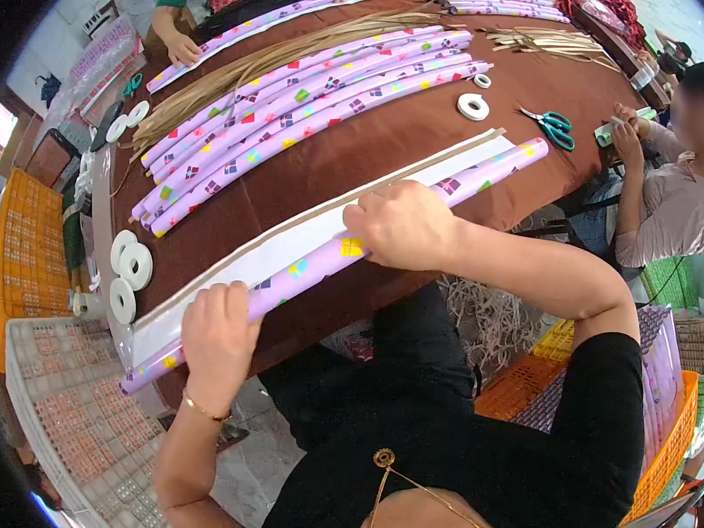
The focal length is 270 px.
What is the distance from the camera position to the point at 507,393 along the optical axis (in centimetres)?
88.2

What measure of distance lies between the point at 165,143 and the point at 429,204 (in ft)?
1.567

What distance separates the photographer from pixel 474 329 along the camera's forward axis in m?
1.080

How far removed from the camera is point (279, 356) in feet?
1.231

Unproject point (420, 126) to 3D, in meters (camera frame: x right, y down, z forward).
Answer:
(0.108, -0.227, 0.390)

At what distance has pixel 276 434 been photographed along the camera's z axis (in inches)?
39.49

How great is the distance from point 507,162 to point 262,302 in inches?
12.53

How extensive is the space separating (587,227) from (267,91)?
895 millimetres

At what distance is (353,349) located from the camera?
594mm

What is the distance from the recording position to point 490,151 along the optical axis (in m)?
0.342

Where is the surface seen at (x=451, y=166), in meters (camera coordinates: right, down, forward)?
(0.138, -0.137, 0.342)

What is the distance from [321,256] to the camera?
257 mm

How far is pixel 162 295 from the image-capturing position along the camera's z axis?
370 mm

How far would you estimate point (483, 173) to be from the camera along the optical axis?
0.878ft

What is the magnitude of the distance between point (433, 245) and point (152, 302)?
44.9cm

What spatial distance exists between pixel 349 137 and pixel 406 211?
0.751 ft

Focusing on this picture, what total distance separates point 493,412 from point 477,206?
0.879m

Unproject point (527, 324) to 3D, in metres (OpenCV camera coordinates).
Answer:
(0.837, 0.296, 1.074)
